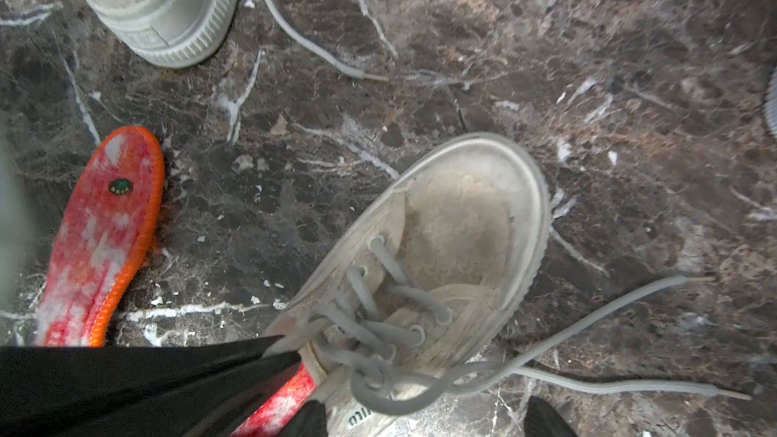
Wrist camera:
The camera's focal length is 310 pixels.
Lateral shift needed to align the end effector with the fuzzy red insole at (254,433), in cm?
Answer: left: 10.2
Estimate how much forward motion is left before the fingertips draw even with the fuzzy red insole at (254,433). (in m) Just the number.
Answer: 0.053
